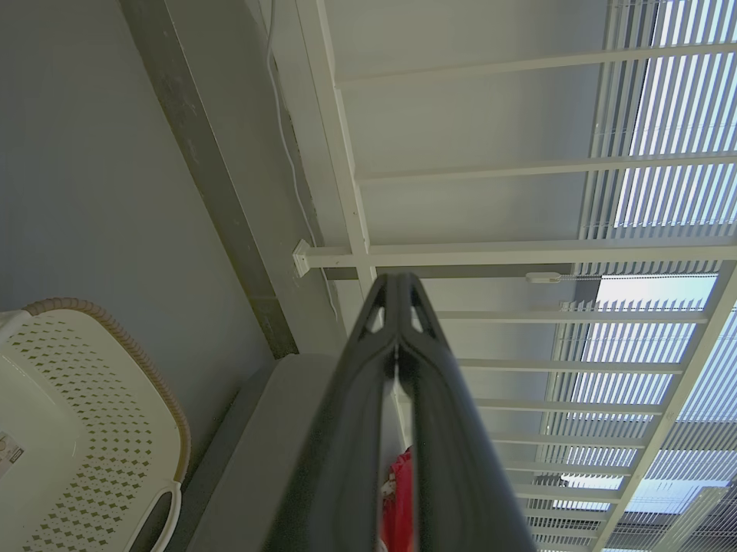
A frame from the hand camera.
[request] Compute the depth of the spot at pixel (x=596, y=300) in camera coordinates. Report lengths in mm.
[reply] Around 987 mm
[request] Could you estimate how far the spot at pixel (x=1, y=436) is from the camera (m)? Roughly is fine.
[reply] Around 0.39 m
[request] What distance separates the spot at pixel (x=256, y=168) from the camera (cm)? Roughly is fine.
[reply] Around 76 cm
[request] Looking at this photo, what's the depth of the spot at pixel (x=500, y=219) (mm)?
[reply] Around 1041 mm
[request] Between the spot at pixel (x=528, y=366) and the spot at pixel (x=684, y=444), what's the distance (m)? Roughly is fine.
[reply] Around 0.84 m
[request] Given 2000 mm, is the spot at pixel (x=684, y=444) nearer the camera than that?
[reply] Yep
